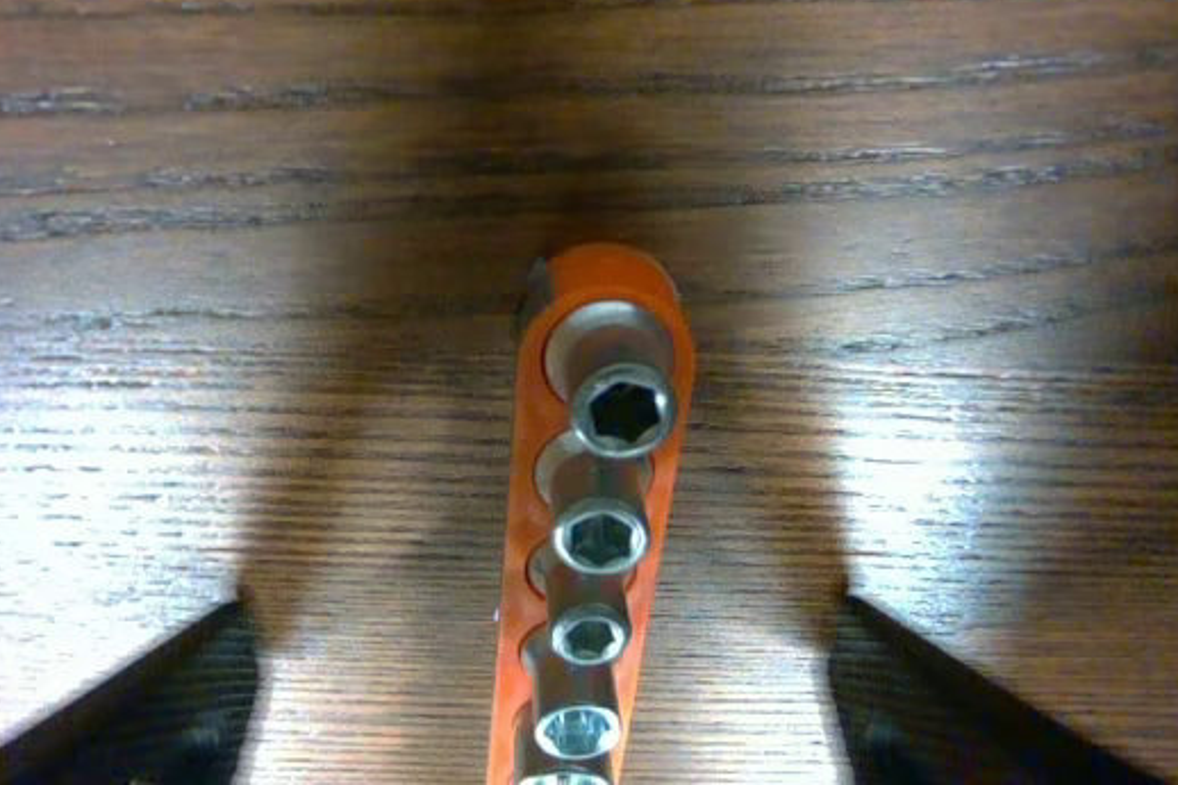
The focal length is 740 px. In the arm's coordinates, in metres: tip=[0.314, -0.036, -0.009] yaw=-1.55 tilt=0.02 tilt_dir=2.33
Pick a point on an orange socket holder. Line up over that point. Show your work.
Orange socket holder: pixel (587, 274)
Going straight down, the gripper lands at: (540, 638)
Offset right in the image ≈ 0.004 m
Offset up in the image ≈ 0.051 m
Image right, in the arm's axes = (cos(yaw), sin(yaw)) = (cos(-1.55), sin(-1.55)) = (0.021, -1.000)
Image up, in the arm's axes = (-sin(yaw), cos(yaw)) = (1.000, 0.021)
Move = offset right × image right + offset up × image up = 0.004 × (0.021, -1.000) + 0.051 × (1.000, 0.021) = (0.051, -0.003) m
New position = tip + move = (0.314, -0.036) + (0.051, -0.003) = (0.365, -0.039) m
Distance to move = √(0.051² + (-0.003)²) = 0.051 m
Lined up already (within 0.02 m)? 0.051 ≥ 0.02, so no
